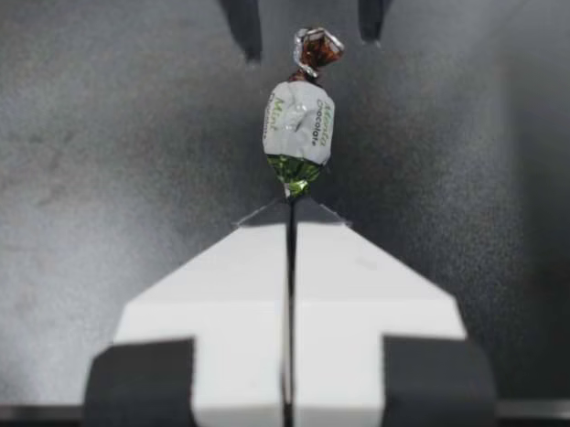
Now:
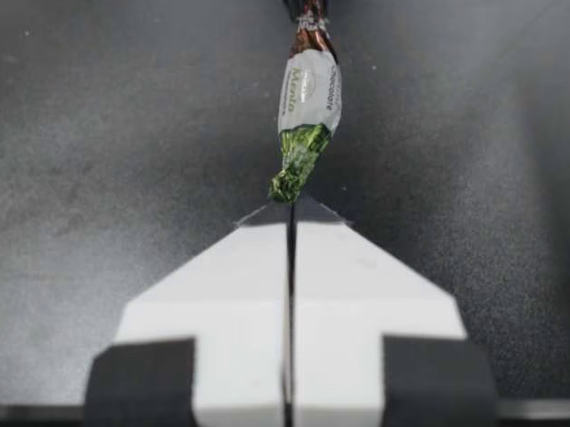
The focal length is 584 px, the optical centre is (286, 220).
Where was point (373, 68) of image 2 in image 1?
[361, 43]
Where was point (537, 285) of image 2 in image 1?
[510, 274]
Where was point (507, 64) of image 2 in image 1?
[496, 46]
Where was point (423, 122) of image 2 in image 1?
[409, 103]
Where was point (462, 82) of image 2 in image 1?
[450, 63]
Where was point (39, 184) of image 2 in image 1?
[20, 151]
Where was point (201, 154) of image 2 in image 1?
[185, 126]
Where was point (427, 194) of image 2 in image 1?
[410, 178]
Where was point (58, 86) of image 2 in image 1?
[37, 47]
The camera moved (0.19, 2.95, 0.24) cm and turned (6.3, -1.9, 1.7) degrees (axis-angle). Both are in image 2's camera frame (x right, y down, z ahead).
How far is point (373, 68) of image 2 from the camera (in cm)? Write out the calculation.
In image 1: (361, 43)
Lens distortion: small
Corrected for the turn = (361, 43) rotated by (-6.3, 1.9, -1.7) degrees = (374, 108)
Shift in y = 108 - 68 = 40 px
Pixels from centre = 108 - 220 = -112 px
Depth = (focal length * move down - pixels from centre * move ahead) / shift = (584 * 2.95 - (-112) * 0.24) / 40 = (1722.8 - (-26.88)) / 40 = 1749.68 / 40 = 43.7 cm
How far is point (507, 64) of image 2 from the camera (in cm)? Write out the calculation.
In image 1: (496, 46)
Lens distortion: small
Corrected for the turn = (496, 46) rotated by (-6.3, 1.9, -1.7) degrees = (508, 106)
Shift in y = 106 - 64 = 42 px
Pixels from centre = 106 - 220 = -114 px
Depth = (focal length * move down - pixels from centre * move ahead) / shift = (584 * 2.95 - (-114) * 0.24) / 42 = (1722.8 - (-27.36)) / 42 = 1750.16 / 42 = 41.7 cm
